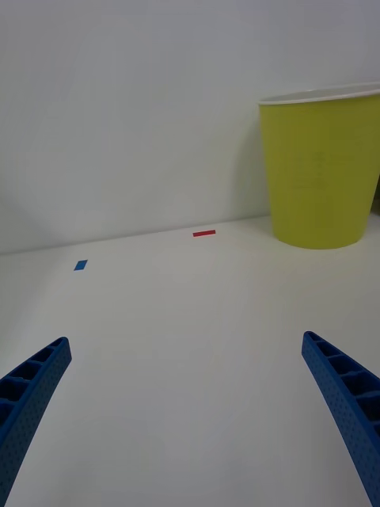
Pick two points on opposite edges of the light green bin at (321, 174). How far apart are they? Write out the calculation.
Physical span ≈ 28.2 cm
Edge pixels: (317, 90), (337, 247)
Span in pixels = √((337 - 317)² + (247 - 90)²) = 158 px
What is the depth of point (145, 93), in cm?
54.2
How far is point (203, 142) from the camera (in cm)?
58.7
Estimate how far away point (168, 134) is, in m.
0.578
